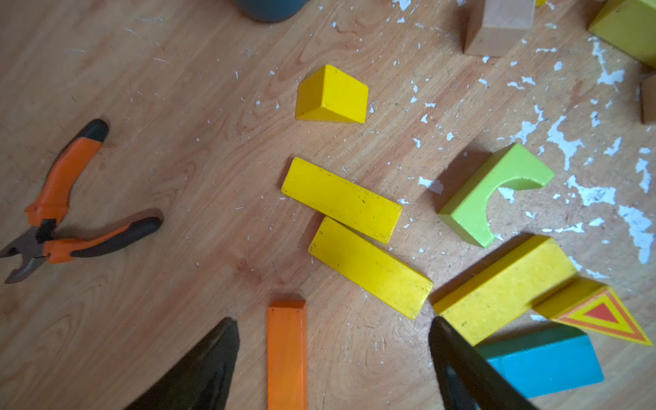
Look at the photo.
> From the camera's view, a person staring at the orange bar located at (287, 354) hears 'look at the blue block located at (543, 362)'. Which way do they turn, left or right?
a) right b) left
a
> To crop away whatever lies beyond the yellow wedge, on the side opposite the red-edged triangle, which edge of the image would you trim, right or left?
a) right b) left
b
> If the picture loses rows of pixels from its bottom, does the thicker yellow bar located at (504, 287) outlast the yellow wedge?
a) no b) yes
a
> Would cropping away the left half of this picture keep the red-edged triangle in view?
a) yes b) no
a
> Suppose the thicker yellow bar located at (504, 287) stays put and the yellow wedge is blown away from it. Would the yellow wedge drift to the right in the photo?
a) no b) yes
a
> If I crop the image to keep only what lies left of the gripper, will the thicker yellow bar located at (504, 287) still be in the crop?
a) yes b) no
b
